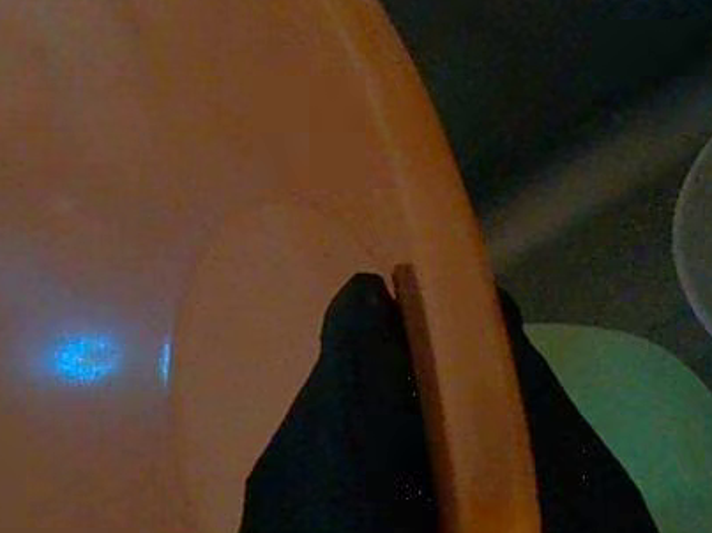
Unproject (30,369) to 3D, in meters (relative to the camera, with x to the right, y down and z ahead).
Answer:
(-0.090, 0.029, 0.196)

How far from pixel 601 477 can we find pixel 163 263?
13.9cm

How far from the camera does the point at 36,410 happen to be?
0.195 metres

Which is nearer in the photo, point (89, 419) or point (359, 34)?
point (359, 34)

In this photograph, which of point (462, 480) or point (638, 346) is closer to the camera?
point (462, 480)

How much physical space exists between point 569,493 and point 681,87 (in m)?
0.328

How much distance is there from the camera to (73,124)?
17.4 centimetres

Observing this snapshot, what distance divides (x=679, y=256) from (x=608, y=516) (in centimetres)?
23.3

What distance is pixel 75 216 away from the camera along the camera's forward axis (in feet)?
0.614

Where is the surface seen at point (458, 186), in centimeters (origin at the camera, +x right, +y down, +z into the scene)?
(1.0, -0.8, 7.0)

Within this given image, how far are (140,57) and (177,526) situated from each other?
114mm

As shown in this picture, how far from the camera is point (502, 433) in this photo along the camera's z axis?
62mm

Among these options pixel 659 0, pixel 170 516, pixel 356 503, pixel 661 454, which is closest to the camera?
pixel 356 503

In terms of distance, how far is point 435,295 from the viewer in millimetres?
66

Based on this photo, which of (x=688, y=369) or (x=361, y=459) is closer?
(x=361, y=459)

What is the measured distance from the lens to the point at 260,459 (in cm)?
7.2

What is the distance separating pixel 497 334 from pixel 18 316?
170 millimetres

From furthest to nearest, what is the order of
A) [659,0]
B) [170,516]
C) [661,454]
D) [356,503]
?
[659,0] → [661,454] → [170,516] → [356,503]

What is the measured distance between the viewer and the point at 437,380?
0.065 meters

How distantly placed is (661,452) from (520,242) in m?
0.143

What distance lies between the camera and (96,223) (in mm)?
186

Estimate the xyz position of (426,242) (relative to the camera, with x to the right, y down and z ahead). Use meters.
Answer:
(0.007, -0.002, 0.068)

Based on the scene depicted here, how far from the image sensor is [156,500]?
0.599 feet
